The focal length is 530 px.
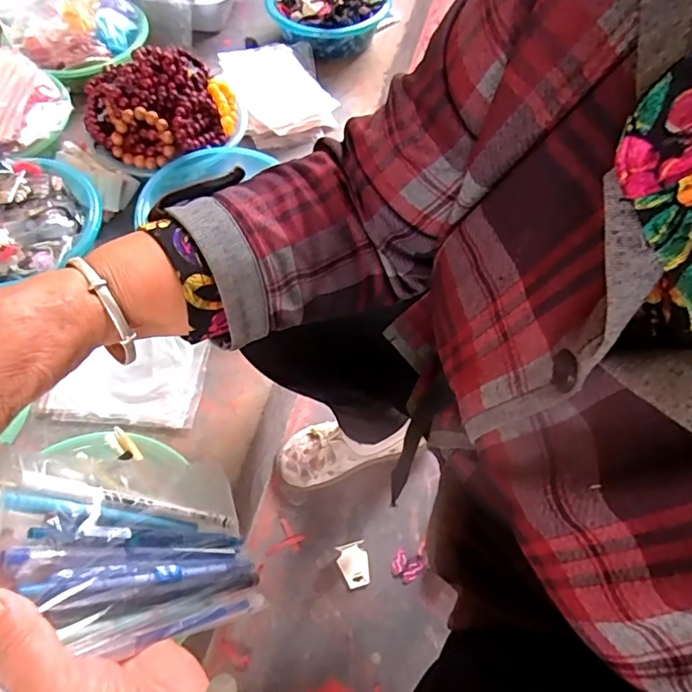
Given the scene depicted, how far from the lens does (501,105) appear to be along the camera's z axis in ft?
0.78

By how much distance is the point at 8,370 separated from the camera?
22.6cm

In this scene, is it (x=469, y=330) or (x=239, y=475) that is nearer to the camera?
(x=469, y=330)

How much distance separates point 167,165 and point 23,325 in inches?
21.66

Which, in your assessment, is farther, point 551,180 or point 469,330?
point 469,330

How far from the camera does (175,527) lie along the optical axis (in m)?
0.31

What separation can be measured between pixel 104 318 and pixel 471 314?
191mm

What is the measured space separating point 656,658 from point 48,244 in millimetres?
708

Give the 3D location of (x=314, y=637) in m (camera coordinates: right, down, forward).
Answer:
(-0.042, 0.383, 0.687)

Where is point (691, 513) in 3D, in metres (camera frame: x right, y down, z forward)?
(0.118, 0.057, 0.183)

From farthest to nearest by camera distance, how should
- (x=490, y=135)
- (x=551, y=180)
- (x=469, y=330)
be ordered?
1. (x=469, y=330)
2. (x=490, y=135)
3. (x=551, y=180)

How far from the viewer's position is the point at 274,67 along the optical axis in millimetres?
933

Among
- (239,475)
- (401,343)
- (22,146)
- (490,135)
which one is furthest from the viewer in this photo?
(22,146)

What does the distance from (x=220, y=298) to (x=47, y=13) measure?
2.938ft

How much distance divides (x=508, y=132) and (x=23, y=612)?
0.978ft

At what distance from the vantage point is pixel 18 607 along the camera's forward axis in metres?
0.22

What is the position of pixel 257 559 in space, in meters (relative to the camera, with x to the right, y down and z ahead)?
(-0.125, 0.298, 0.727)

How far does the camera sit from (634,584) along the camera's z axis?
0.20 meters

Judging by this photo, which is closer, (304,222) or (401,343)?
(304,222)

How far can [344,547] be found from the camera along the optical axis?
2.415 feet

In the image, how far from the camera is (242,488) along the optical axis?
615 mm

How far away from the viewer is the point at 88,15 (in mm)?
856

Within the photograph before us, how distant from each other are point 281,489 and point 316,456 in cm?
8.5
